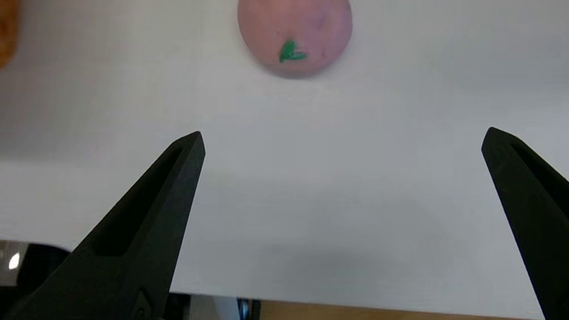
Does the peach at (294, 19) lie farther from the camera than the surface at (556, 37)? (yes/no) No
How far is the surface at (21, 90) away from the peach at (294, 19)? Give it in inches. 8.0 in
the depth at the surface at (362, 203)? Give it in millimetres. 281 mm
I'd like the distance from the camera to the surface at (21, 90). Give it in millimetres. 273 mm
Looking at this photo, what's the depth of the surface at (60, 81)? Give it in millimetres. 272 mm
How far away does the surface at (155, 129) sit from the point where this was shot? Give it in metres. 0.275 m
